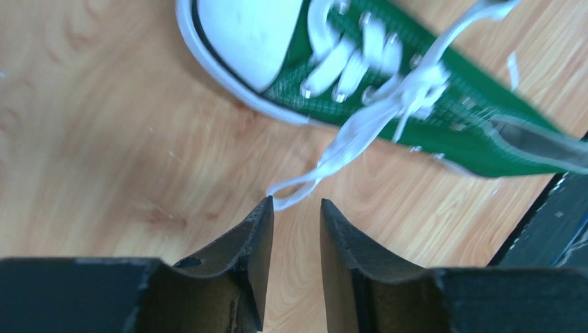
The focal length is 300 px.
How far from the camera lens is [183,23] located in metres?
0.14

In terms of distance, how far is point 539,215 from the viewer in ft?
0.96

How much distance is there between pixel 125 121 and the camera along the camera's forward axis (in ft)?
0.59

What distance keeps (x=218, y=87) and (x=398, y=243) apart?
0.629ft

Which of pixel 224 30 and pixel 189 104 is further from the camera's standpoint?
pixel 189 104

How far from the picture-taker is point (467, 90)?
0.553 feet

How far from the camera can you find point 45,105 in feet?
0.55

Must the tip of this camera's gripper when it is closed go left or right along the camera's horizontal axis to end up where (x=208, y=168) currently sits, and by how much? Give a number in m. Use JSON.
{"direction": "left", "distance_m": 0.059}

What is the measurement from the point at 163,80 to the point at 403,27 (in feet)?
0.47

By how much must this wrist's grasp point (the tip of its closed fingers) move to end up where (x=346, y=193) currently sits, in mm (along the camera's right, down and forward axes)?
(38, 1, 82)

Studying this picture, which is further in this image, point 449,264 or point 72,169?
point 449,264

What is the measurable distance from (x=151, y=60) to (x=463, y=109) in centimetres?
17.9

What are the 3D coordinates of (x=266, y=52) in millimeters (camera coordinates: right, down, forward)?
(-16, -58, 149)

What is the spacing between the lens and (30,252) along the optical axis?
186 mm

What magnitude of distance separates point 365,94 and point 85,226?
0.19 metres

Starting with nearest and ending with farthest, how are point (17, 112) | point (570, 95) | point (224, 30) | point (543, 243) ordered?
point (224, 30)
point (17, 112)
point (570, 95)
point (543, 243)

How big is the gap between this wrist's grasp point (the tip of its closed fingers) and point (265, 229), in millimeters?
43

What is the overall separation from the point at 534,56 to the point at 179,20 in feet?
0.89

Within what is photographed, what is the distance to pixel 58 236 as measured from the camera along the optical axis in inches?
7.38

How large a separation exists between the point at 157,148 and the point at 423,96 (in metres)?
0.16

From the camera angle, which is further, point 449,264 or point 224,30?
point 449,264

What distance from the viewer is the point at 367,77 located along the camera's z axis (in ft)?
0.52

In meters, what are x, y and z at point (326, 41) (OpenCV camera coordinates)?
(0.014, -0.064, 0.150)

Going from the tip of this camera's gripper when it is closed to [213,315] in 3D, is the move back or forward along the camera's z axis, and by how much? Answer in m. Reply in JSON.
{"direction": "back", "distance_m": 0.096}

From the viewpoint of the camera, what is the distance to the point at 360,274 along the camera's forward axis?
0.06m

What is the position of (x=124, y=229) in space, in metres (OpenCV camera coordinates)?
(-0.115, 0.039, 0.196)

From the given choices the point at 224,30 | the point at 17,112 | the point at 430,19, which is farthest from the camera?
the point at 430,19
